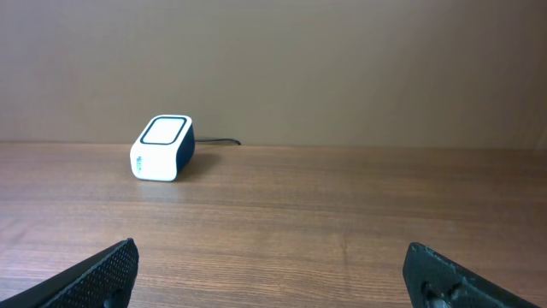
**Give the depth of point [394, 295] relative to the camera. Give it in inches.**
Point [394, 295] sits about 11.3 in away.

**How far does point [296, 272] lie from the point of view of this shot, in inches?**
12.4 in.

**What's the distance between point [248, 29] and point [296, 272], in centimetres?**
Close to 43.7 cm.

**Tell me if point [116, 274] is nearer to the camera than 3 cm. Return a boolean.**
false

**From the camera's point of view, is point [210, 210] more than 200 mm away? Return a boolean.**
true

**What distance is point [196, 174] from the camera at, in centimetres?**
52.2 cm from the camera.

